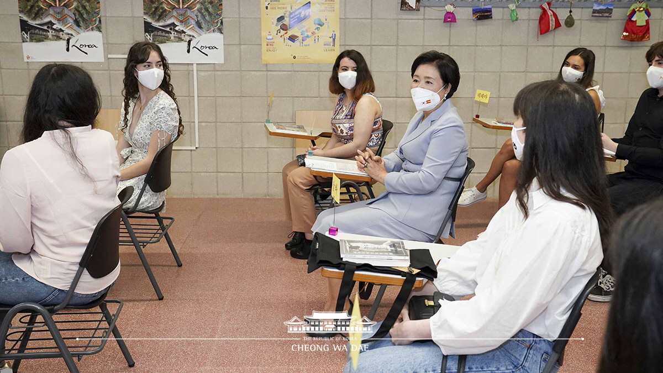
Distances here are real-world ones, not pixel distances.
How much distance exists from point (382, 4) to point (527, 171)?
357 cm

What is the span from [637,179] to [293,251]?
6.58 ft

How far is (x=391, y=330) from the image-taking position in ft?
5.06

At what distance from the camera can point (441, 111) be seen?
8.75 feet

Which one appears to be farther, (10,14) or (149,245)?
(10,14)

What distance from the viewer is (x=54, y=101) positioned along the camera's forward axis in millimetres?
1928

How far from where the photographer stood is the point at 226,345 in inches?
96.6

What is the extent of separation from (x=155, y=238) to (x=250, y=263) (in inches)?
23.2

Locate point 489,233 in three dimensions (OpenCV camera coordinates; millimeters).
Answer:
(468, 139, 1723)

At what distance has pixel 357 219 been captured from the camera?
2.64 m

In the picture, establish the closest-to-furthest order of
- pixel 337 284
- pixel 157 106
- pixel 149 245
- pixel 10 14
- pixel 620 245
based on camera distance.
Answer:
pixel 620 245 → pixel 337 284 → pixel 157 106 → pixel 149 245 → pixel 10 14

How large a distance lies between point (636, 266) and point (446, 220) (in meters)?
1.99

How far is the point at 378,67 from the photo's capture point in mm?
4840

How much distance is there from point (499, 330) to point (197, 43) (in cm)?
399

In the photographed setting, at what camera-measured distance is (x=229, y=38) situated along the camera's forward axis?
15.6 feet

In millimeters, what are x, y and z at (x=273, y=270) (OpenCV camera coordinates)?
(-342, 492, 3406)

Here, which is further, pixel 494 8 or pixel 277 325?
pixel 494 8

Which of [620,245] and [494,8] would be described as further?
[494,8]

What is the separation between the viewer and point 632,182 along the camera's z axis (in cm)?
311

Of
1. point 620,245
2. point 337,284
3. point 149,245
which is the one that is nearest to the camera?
point 620,245

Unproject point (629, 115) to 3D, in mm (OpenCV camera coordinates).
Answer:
(2545, -604, 4961)

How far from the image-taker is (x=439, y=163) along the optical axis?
2.56m

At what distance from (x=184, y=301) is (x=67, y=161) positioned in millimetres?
1251
